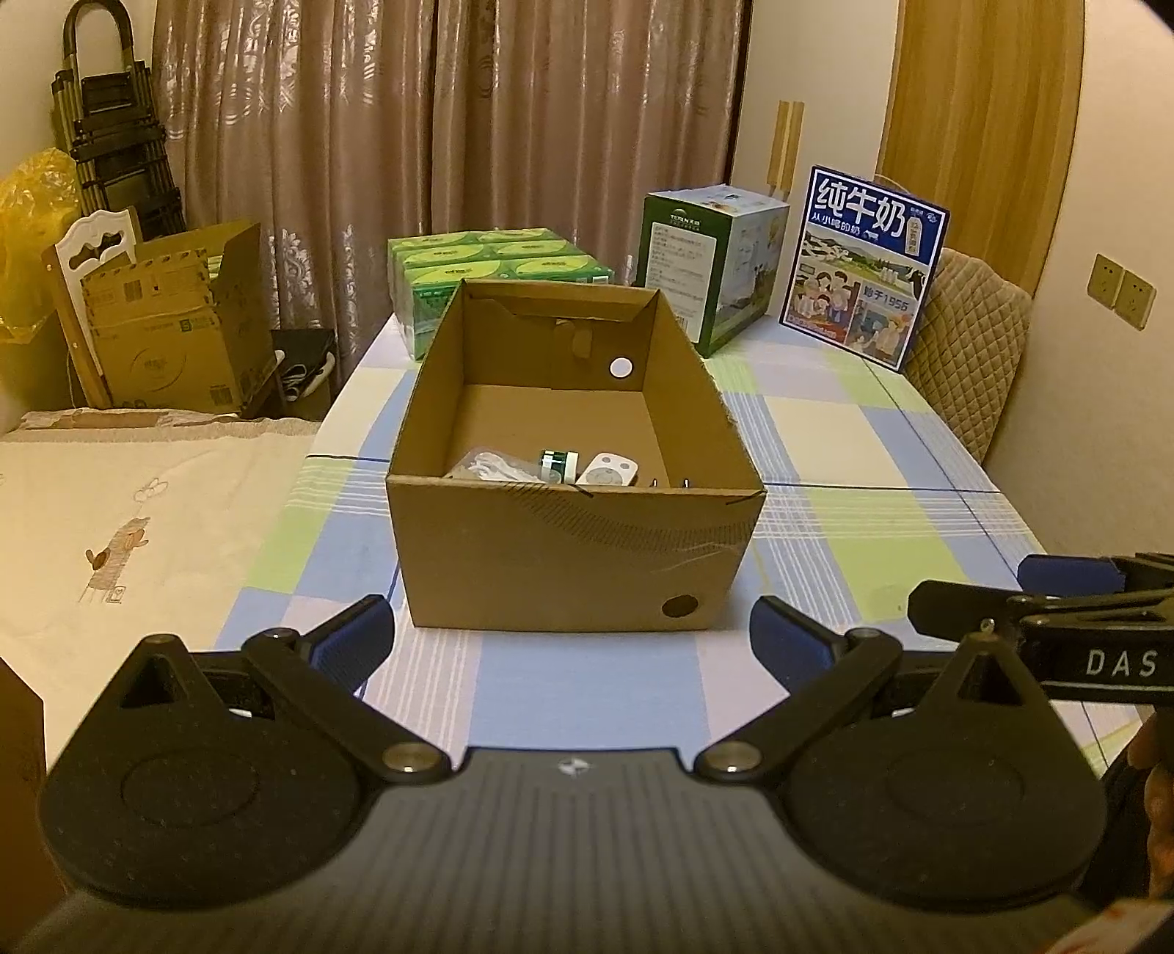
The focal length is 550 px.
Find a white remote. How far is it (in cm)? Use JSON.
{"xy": [609, 468], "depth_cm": 49.1}
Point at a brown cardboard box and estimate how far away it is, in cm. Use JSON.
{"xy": [515, 376], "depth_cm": 60.9}
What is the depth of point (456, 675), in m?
0.330
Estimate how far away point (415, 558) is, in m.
0.310
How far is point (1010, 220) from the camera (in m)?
0.741
